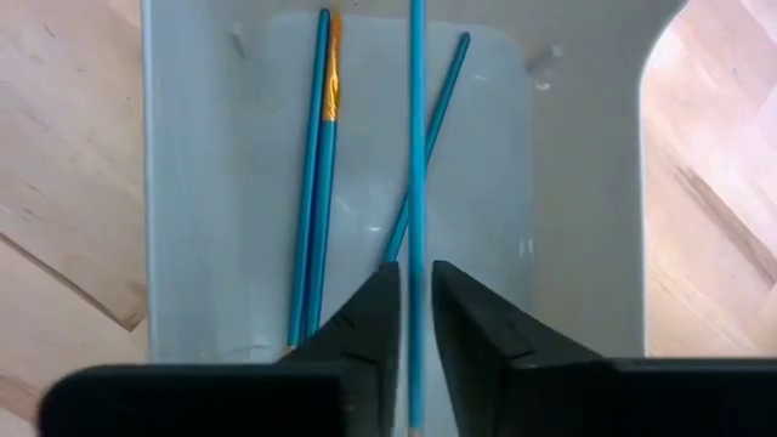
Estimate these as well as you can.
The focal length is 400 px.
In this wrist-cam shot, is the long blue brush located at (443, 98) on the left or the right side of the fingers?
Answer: Right
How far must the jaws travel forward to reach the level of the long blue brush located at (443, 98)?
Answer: 82 mm
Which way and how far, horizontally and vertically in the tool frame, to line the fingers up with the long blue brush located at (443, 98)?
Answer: 15 mm right, 44 mm up
